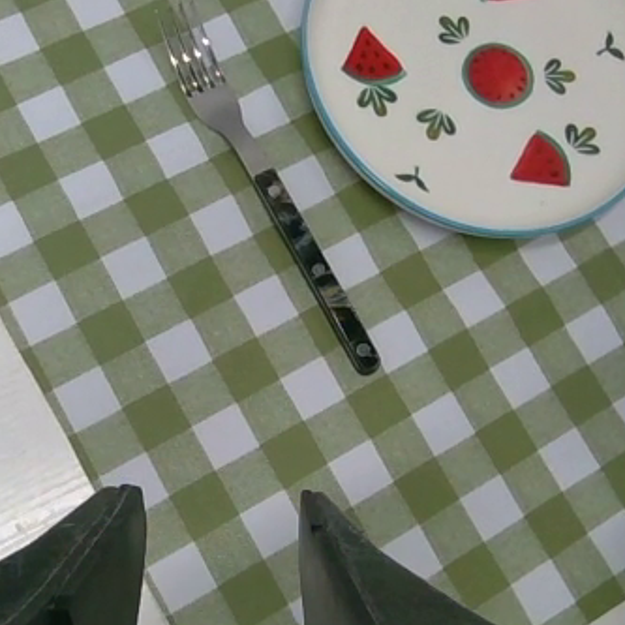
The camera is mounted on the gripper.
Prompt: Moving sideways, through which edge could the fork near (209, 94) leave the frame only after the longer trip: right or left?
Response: Right

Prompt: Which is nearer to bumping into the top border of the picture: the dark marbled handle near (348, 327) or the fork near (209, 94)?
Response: The fork

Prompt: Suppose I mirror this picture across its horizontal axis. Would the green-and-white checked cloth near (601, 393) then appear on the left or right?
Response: Right

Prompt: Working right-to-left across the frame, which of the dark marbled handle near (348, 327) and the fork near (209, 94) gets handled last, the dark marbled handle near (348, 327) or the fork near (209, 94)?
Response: The fork

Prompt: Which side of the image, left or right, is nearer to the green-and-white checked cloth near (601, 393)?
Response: Right

